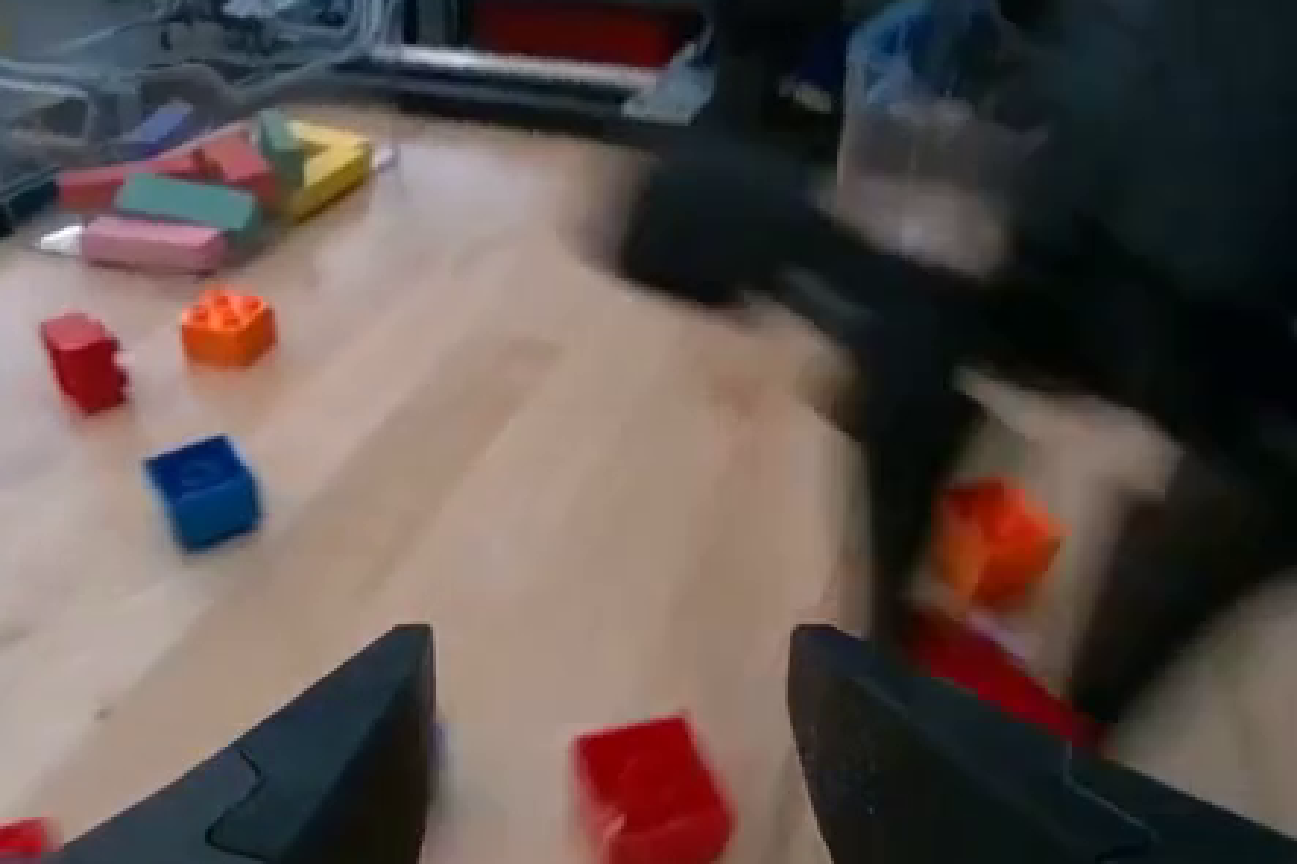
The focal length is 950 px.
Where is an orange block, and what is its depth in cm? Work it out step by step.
Position in the image: (226, 329)
Edges: (182, 326), (273, 326)
Size in the image = 273 - 182 = 91 px
True size ≈ 4.0 cm
Depth = focal length * true size / size in the image = 950 * 4.0 / 91 = 41.8 cm
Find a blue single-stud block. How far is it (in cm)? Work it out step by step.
Position in the image: (200, 475)
Edges: (165, 507), (250, 476)
Size in the image = sqrt((250 - 165)^2 + (507 - 476)^2) = 90 px
True size ≈ 3.0 cm
Depth = focal length * true size / size in the image = 950 * 3.0 / 90 = 31.7 cm
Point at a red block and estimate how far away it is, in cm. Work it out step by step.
Position in the image: (657, 809)
Edges: (584, 816), (719, 787)
Size in the image = sqrt((719 - 584)^2 + (816 - 787)^2) = 138 px
True size ≈ 3.4 cm
Depth = focal length * true size / size in the image = 950 * 3.4 / 138 = 23.4 cm
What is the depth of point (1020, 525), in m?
0.310
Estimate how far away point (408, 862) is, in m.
0.092
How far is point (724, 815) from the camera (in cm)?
23.0
